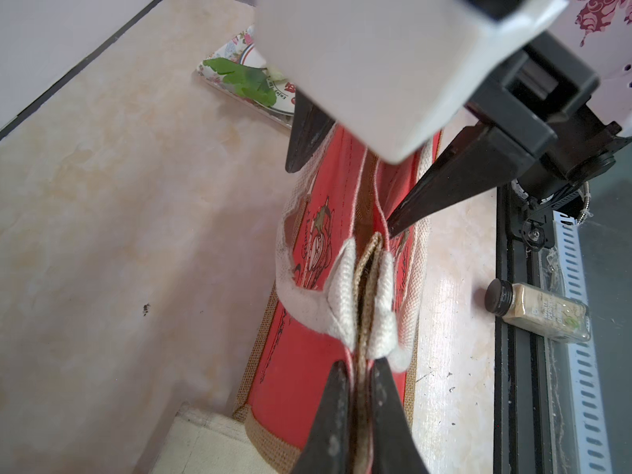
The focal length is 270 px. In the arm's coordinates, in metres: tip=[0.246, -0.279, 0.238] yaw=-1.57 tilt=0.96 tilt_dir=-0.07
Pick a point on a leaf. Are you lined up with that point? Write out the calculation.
Leaf: at (247, 78)
Going straight down, the gripper lands at: (333, 378)
Offset right in the picture ≈ -0.150 m
Offset up in the picture ≈ 0.385 m
Picture right, in the arm's axes = (cos(yaw), sin(yaw)) = (cos(-1.57), sin(-1.57)) = (0.001, -1.000)
Picture up, in the arm's axes = (-sin(yaw), cos(yaw)) = (1.000, 0.001)
Move = offset right × picture right + offset up × picture up = -0.150 × (0.001, -1.000) + 0.385 × (1.000, 0.001) = (0.385, 0.150) m
Target = tip + move = (0.246, -0.279) + (0.385, 0.150) = (0.631, -0.129) m
Distance to move = √(0.385² + 0.150²) = 0.413 m
Lined up (within 0.02 m)? 0.413 ≥ 0.02, so no
